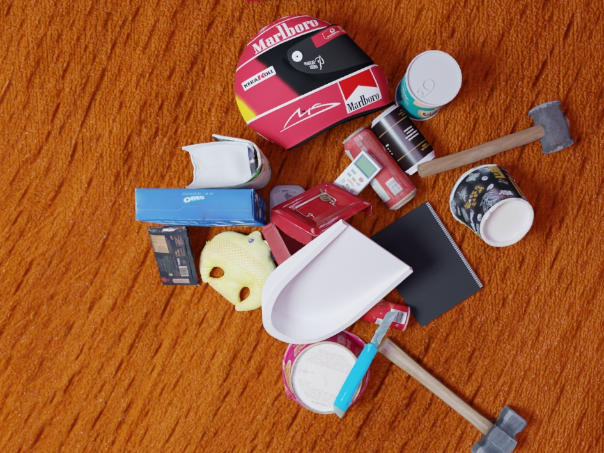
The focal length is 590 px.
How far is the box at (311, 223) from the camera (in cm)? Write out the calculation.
Edges: (272, 255), (369, 202)
True span ~ 20.7 cm
Span in pixels = sqrt((369 - 272)**2 + (255 - 202)**2) = 111 px
Depth = focal length * true span / span in pixels = 590 * 20.7 / 111 = 110.0 cm
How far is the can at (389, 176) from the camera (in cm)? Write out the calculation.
Edges: (351, 133), (406, 203)
True span ~ 17.4 cm
Span in pixels = sqrt((406 - 351)**2 + (203 - 133)**2) = 89 px
Depth = focal length * true span / span in pixels = 590 * 17.4 / 89 = 115.3 cm
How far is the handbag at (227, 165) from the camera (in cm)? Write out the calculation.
Edges: (191, 161), (269, 162)
True span ~ 14.4 cm
Span in pixels = sqrt((269 - 191)**2 + (162 - 161)**2) = 78 px
Depth = focal length * true span / span in pixels = 590 * 14.4 / 78 = 108.9 cm
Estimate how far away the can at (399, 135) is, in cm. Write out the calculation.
Edges: (376, 116), (417, 170)
True span ~ 13.2 cm
Span in pixels = sqrt((417 - 376)**2 + (170 - 116)**2) = 68 px
Depth = focal length * true span / span in pixels = 590 * 13.2 / 68 = 114.5 cm
